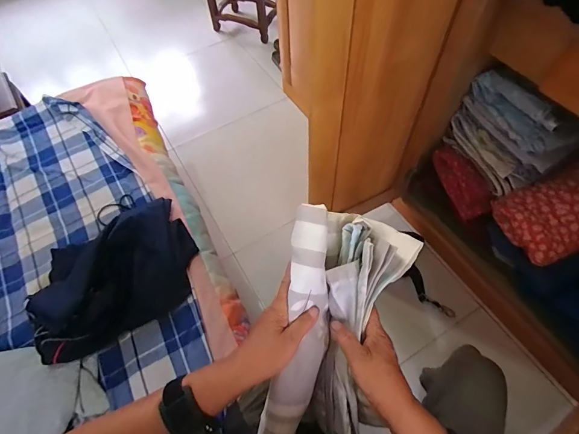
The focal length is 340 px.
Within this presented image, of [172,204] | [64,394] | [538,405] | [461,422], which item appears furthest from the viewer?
[538,405]

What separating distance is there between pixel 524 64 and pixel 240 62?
60.37 inches

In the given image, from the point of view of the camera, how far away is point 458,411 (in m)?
0.519

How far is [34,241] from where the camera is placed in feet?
2.481

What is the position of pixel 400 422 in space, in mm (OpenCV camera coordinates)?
(110, 206, 340)

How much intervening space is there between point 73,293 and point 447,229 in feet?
3.385

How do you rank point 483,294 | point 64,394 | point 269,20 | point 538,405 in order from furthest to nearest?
point 269,20 → point 483,294 → point 538,405 → point 64,394

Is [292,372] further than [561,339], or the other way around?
[561,339]

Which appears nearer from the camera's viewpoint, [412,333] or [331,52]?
[331,52]

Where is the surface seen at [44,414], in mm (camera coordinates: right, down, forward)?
(-404, 326, 563)

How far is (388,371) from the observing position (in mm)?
366

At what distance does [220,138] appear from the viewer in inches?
56.45

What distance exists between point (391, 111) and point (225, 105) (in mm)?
1446

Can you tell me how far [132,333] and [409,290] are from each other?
0.807 meters

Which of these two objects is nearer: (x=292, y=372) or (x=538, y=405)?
(x=292, y=372)

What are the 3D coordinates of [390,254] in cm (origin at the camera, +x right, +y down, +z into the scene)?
(12.1, 4.5, 40.8)

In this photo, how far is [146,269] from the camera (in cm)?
67.1

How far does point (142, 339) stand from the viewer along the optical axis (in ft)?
2.062

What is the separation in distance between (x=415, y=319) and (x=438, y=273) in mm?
178

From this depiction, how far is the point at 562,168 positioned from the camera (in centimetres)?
90.6

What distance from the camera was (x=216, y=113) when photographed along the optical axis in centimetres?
204.4

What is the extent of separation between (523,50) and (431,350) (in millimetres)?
811

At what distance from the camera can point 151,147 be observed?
2.899 ft
